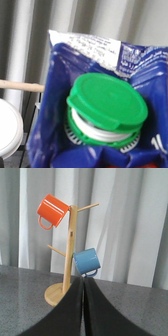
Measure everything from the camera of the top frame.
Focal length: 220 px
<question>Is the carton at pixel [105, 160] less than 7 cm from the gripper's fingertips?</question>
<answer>yes</answer>
